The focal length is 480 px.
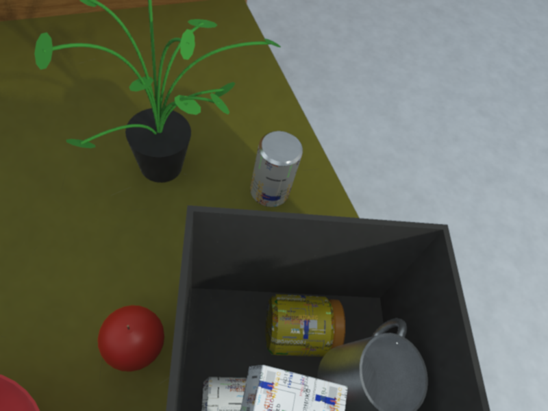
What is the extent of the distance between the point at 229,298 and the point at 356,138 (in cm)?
116.5

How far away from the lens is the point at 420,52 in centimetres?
206.2

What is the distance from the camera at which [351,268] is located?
2.127 feet

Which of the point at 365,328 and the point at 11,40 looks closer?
the point at 365,328

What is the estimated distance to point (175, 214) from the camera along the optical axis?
30.12 inches

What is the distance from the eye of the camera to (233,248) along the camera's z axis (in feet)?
1.96

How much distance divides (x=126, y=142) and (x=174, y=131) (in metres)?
0.13

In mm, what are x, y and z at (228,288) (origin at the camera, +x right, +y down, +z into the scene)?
(-67, 122, 704)

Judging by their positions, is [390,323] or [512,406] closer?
[390,323]

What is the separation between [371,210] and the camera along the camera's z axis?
1585 mm

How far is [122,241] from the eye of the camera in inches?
28.61

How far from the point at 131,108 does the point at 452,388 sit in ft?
2.22

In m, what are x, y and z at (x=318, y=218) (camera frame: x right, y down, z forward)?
(0.050, 0.014, 0.540)

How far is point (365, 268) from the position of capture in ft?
2.13

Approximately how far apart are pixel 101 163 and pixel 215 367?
382 millimetres

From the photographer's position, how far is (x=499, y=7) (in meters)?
2.34

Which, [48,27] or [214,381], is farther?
[48,27]
